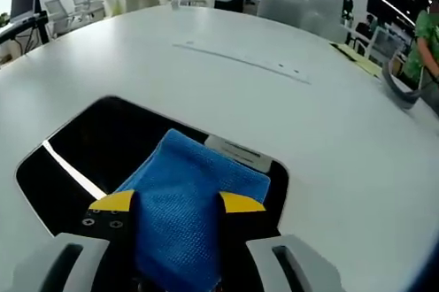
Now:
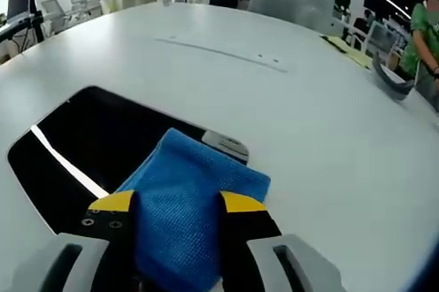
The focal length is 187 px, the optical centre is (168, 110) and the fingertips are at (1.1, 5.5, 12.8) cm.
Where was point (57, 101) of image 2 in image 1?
[62, 105]
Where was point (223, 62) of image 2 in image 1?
[232, 68]
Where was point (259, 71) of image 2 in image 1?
[269, 78]
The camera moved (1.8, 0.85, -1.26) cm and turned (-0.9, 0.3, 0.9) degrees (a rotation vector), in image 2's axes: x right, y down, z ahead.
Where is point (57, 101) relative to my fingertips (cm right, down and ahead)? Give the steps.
In image 1: (62, 105)
Lens distortion: too large to triangulate
Depth by eye ≈ 24.2 cm
Right of the camera ≈ -16.5 cm
Down from the camera ≈ -1.4 cm
Offset = (right, down, depth) - fingertips = (-16.5, -1.4, 24.2) - (1.1, 5.5, 12.8) = (-17.6, -6.9, 11.4) cm
Is that point where the fingertips would close? no
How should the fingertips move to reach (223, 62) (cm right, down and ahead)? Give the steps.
In image 1: (232, 68)
Lens distortion: too large to triangulate
Depth by eye ≈ 30.8 cm
Right of the camera ≈ 9.5 cm
Down from the camera ≈ -8.4 cm
Offset = (right, down, depth) - fingertips = (9.5, -8.4, 30.8) - (1.1, 5.5, 12.8) = (8.4, -13.9, 18.0) cm
Is that point where the fingertips would close? no
